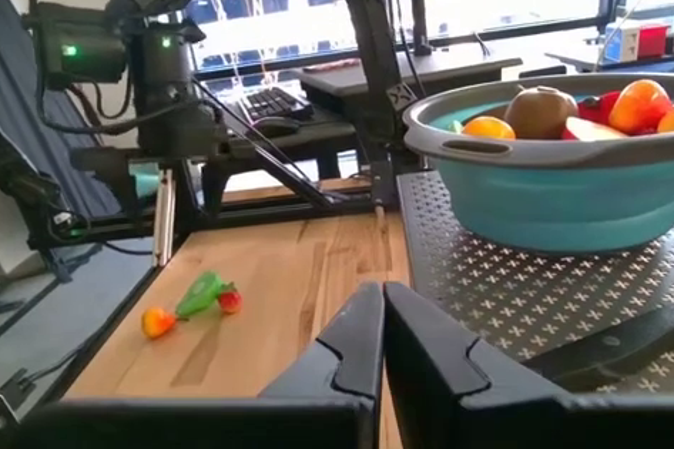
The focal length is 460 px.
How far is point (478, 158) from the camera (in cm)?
21.1
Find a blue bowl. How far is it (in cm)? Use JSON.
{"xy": [564, 197], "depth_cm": 23.1}
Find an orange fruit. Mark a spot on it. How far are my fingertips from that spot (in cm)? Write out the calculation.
Where the fingertips would meet: at (388, 297), depth ≈ 10.9 cm
Orange fruit: at (485, 127), depth ≈ 24.2 cm
Forward = object depth − fingertip depth = 24.2 − 10.9 = 13.3 cm
Right of the fingertips ≈ 6.3 cm
Down from the fingertips ≈ -6.6 cm
Straight-line distance = √(forward² + right² + down²) = √(13.3² + 6.3² + (-6.6)²) = 16.1 cm
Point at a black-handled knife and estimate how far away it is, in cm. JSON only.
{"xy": [609, 355], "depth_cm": 17.9}
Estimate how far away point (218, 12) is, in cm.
325.4
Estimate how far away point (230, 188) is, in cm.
90.1
